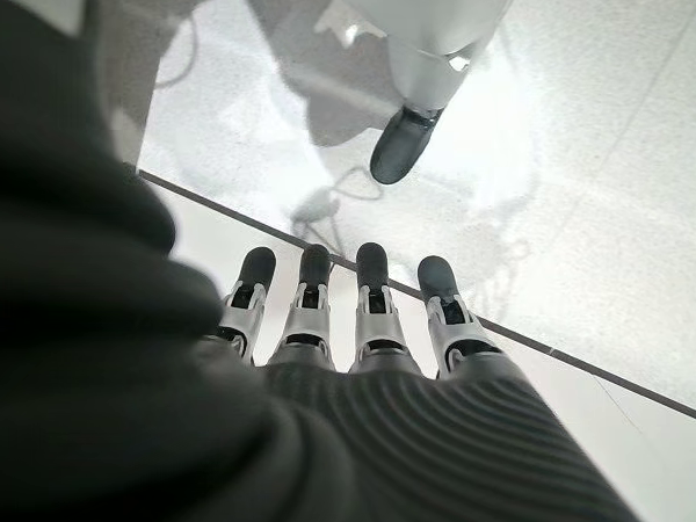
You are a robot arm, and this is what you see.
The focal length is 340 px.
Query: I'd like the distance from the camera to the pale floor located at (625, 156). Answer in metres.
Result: Maybe 0.511 metres.
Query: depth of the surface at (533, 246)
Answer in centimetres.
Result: That's 55.9 centimetres.
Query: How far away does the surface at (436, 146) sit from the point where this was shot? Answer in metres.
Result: Somewhere near 0.533 metres.
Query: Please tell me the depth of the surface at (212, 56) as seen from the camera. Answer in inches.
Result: Depth: 20.8 inches.
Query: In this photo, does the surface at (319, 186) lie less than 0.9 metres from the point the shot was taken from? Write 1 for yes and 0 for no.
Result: 1
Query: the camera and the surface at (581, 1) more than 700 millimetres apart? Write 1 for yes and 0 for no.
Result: 0
